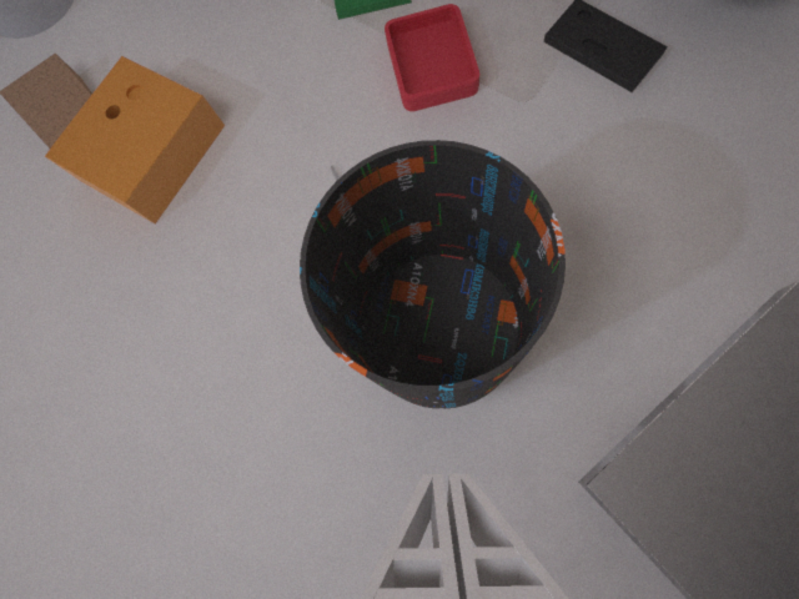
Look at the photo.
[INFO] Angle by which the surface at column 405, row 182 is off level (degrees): 89°
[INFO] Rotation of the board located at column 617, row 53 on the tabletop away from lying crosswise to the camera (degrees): 40°
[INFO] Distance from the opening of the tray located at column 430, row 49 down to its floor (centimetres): 1.3 cm
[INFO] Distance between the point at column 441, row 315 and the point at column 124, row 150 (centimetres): 24.1 cm
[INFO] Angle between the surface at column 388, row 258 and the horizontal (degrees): 89°
